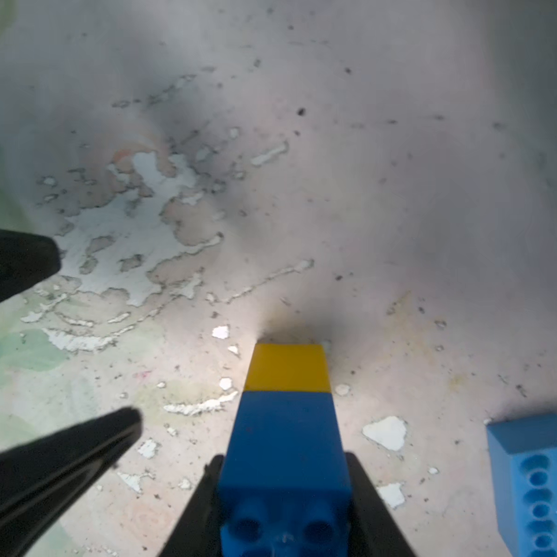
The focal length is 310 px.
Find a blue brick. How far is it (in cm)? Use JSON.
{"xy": [282, 488], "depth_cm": 7.2}
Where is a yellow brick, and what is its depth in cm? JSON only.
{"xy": [286, 366], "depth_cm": 12.7}
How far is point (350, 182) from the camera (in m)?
0.128
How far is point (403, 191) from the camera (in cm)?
12.8
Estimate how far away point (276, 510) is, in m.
0.072
